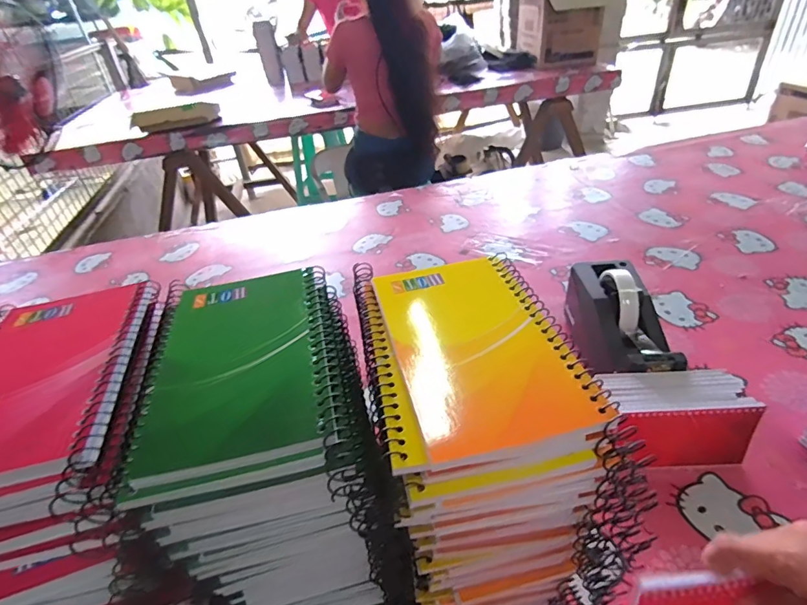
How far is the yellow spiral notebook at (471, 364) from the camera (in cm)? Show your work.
Edges: (386, 448), (614, 407)
Real span ≈ 11.9 cm
Span in the image = sqrt((614 - 386)^2 + (448 - 407)^2) = 232 px
Focal length ≈ 450 px
Depth = focal length * real span / span in the image = 450 * 11.9 / 232 = 23.1 cm
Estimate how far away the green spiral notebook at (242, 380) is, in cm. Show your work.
Edges: (323, 275), (131, 489)
Real span ≈ 14.6 cm
Span in the image = sqrt((323 - 131)^2 + (489 - 275)^2) = 288 px
Depth = focal length * real span / span in the image = 450 * 14.6 / 288 = 22.8 cm
